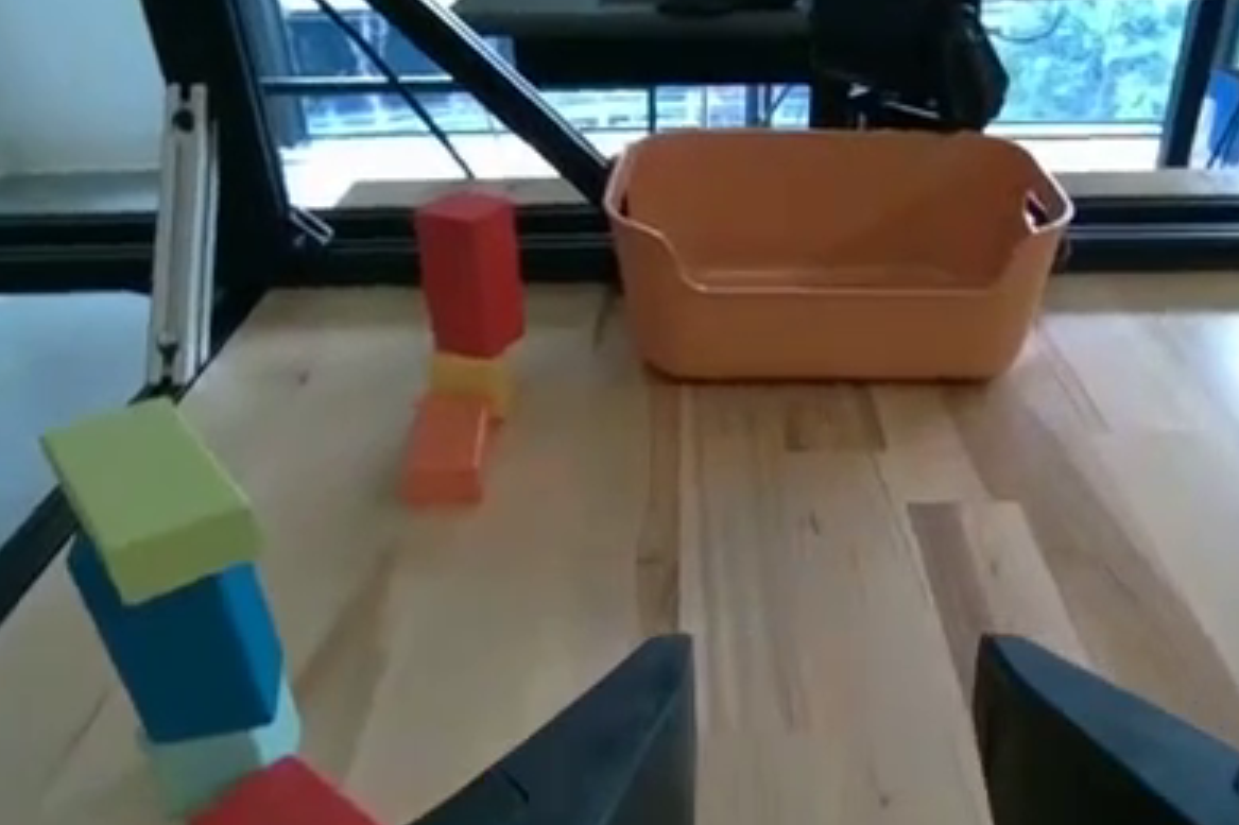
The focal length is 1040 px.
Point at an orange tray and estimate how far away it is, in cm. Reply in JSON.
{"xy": [836, 253], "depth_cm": 56.5}
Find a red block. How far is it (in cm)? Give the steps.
Position in the image: (472, 291)
Edge pixels: (461, 192), (481, 356)
Size in pixels = sqrt((481 - 461)^2 + (356 - 192)^2) = 165 px
Physical size ≈ 6.7 cm
Distance = focal length * physical size / size in pixels = 1040 * 6.7 / 165 = 42.2 cm
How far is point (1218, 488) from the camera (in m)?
0.415
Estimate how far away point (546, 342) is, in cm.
51.9
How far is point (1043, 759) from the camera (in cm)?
8.6
